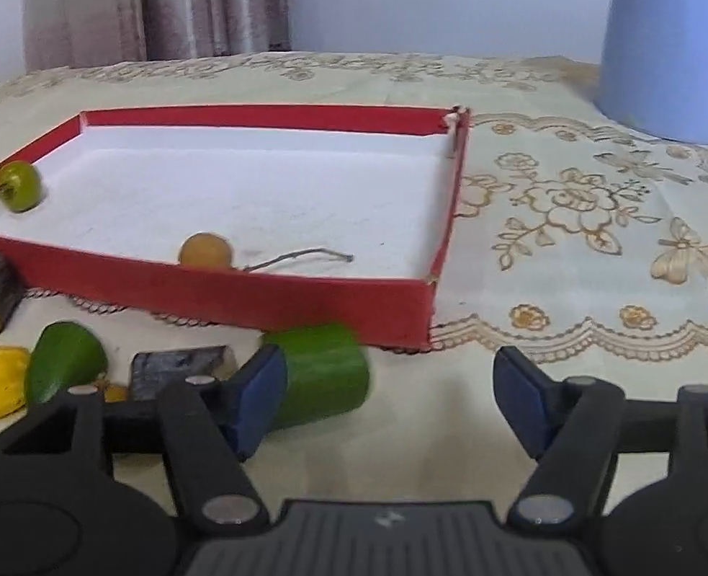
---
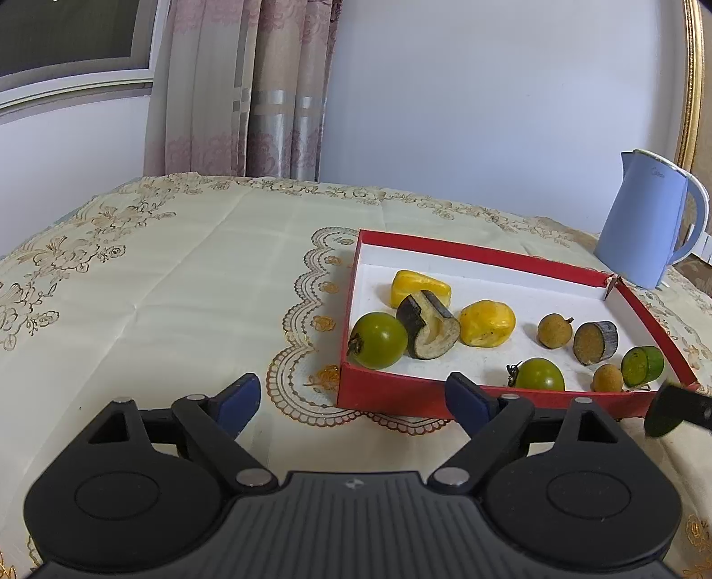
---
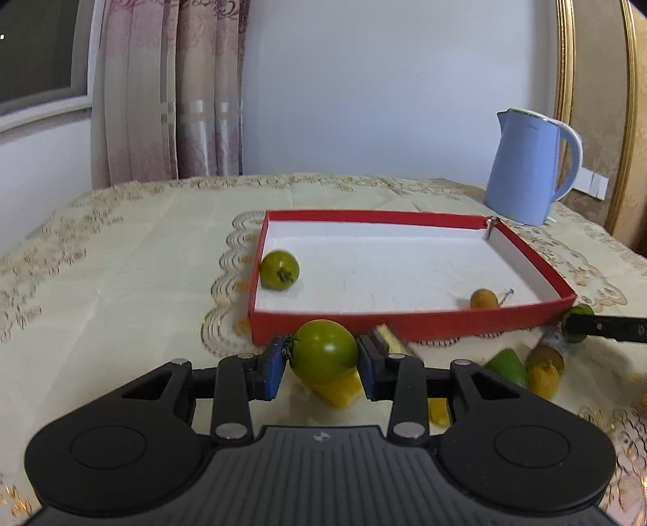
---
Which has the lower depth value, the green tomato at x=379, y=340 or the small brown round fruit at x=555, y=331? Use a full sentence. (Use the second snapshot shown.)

Comparing the green tomato at x=379, y=340 and the small brown round fruit at x=555, y=331, the smaller distance from the camera belongs to the green tomato.

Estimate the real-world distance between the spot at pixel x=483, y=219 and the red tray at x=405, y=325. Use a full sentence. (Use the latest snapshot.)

The Euclidean distance from the spot at pixel x=483, y=219 to the red tray at x=405, y=325 measures 26.6 centimetres.

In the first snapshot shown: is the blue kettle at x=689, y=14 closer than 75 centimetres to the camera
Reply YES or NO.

YES

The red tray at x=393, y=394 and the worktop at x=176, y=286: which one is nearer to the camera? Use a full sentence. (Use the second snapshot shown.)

Of the worktop at x=176, y=286 and the red tray at x=393, y=394, the one nearer the lens is the red tray.

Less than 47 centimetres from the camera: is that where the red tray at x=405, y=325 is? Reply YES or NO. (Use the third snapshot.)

YES

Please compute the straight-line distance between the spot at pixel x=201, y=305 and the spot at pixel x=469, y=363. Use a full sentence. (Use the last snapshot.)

The spot at pixel x=469, y=363 lies at a distance from the spot at pixel x=201, y=305 of about 21.8 centimetres.

